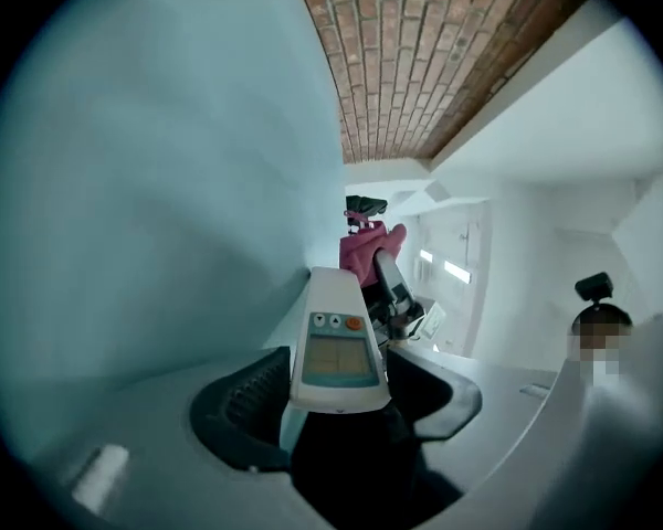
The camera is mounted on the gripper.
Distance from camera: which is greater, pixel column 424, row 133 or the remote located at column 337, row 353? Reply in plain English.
From the camera's viewpoint, the farther of pixel column 424, row 133 and the remote located at column 337, row 353 is pixel column 424, row 133.
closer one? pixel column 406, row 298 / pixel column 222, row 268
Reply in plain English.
Of pixel column 406, row 298 and pixel column 222, row 268, the lower depth value goes to pixel column 222, row 268.
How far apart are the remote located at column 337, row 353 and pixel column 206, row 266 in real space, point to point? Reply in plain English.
The remote located at column 337, row 353 and pixel column 206, row 266 are 7.9 cm apart.
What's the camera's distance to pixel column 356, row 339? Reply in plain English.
The camera sees pixel column 356, row 339 at a depth of 8.9 cm.
